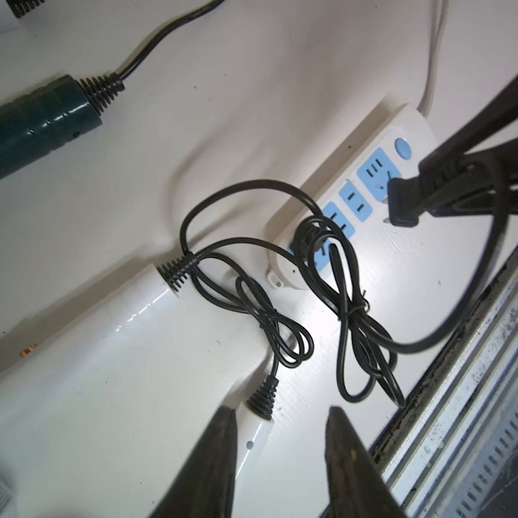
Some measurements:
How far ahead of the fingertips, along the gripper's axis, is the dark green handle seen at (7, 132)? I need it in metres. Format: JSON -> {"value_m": 0.137}
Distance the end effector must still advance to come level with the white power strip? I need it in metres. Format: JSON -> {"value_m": 0.179}
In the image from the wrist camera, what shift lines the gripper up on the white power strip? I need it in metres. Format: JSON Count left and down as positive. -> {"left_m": -0.060, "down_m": -0.019}
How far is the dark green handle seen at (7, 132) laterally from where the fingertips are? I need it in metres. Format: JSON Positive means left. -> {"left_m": 0.174}
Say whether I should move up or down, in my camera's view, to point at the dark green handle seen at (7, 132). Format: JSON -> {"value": "up"}
